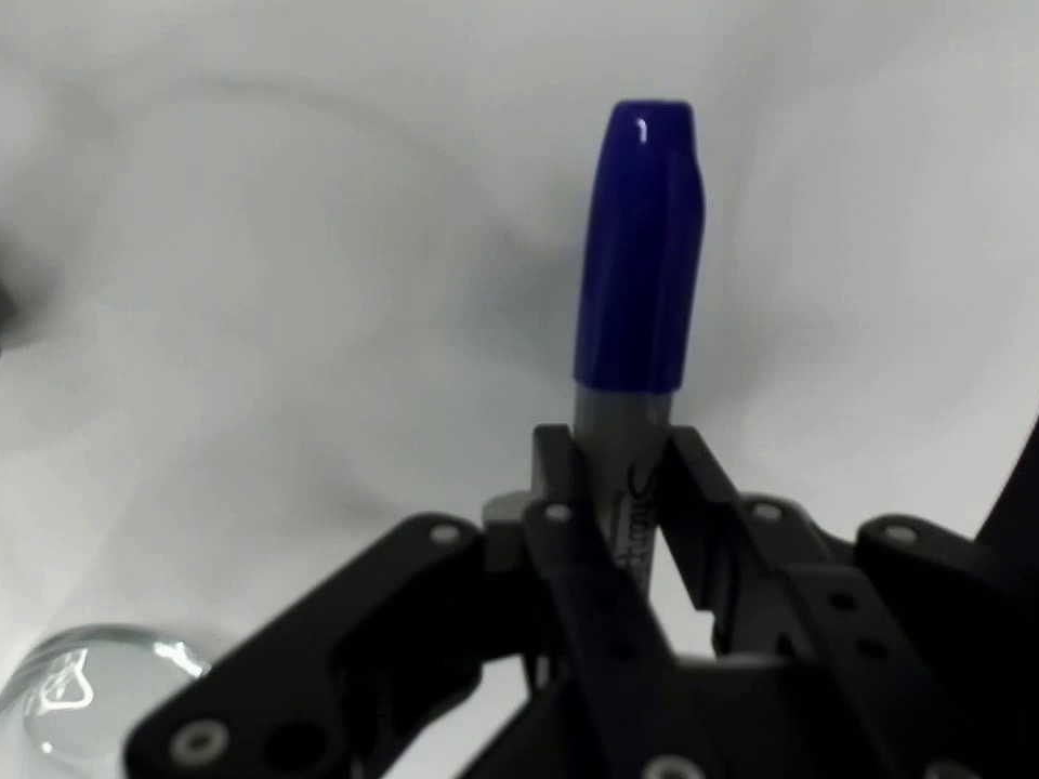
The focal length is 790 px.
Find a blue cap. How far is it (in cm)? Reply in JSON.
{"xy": [648, 190], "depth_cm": 12.9}
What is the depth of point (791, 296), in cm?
23.4
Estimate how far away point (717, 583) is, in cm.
13.4
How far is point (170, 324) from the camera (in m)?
0.228
